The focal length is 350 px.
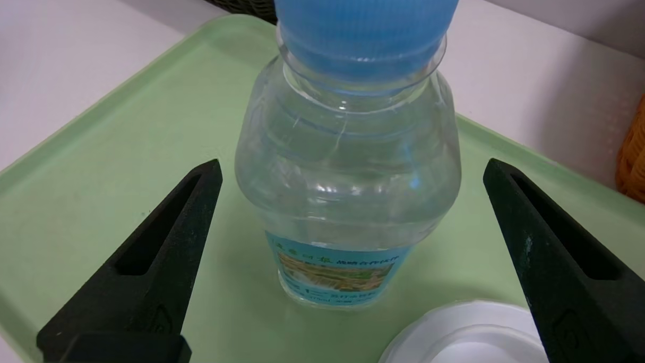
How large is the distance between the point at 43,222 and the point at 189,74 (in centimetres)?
14.9

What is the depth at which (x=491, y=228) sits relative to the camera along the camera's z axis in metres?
0.215

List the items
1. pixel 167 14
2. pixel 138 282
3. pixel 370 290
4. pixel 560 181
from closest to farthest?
pixel 138 282 → pixel 370 290 → pixel 560 181 → pixel 167 14

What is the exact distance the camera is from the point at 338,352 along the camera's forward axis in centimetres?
17.9

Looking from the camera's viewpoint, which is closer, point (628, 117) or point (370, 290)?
point (370, 290)

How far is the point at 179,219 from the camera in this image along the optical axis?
87mm

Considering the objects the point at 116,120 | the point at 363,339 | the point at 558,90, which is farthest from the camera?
the point at 558,90

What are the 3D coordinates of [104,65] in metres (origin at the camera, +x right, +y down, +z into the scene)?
(-0.186, -0.099, 0.292)

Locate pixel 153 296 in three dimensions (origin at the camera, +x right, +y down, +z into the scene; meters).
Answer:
(-0.035, 0.024, 0.070)

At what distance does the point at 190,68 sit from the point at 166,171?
10.1 cm

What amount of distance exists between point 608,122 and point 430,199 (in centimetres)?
16.5

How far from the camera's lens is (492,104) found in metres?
0.273

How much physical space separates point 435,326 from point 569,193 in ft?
0.479

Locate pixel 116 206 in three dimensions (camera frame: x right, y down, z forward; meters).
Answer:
(-0.133, 0.016, 0.221)

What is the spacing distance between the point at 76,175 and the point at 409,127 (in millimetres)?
235

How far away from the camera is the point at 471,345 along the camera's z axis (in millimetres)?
162

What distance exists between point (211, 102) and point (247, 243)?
0.122m

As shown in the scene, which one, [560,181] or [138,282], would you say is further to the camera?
[560,181]

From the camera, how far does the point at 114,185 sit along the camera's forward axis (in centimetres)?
22.9

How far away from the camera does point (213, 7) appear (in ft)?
1.093

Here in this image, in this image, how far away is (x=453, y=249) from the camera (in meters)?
0.208

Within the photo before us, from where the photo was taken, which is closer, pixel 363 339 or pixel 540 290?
pixel 540 290

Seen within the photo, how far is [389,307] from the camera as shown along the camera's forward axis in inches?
7.51
